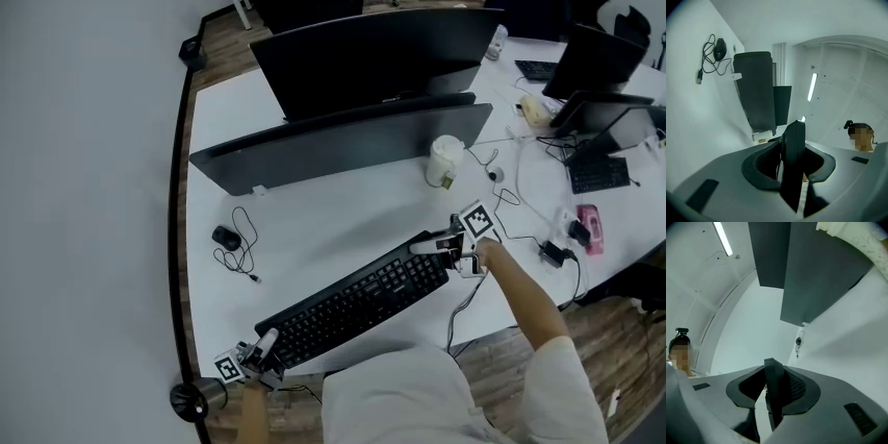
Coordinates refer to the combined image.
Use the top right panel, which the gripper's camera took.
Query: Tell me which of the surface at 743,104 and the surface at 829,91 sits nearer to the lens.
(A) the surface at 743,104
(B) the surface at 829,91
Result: (A)
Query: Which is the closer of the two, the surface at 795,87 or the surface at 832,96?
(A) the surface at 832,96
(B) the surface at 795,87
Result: (A)
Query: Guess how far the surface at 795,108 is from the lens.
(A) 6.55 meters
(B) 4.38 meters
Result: (B)
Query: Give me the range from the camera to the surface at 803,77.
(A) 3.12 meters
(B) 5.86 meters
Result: (A)
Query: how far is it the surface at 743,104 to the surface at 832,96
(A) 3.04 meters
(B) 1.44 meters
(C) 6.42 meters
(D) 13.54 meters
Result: (A)
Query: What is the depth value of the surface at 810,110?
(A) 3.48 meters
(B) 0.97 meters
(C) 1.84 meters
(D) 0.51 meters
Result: (A)
